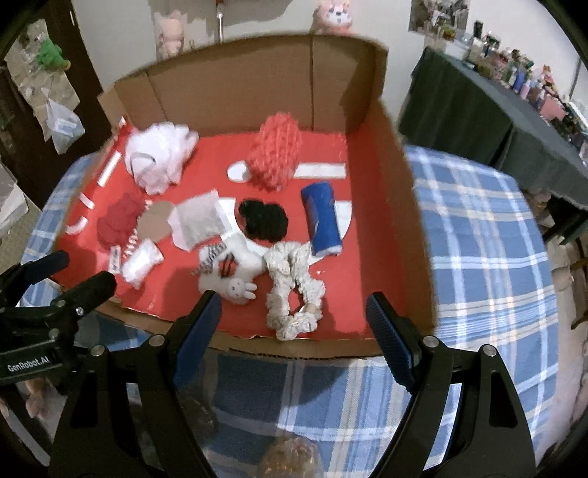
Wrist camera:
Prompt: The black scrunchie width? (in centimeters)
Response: Roughly 3.9 cm

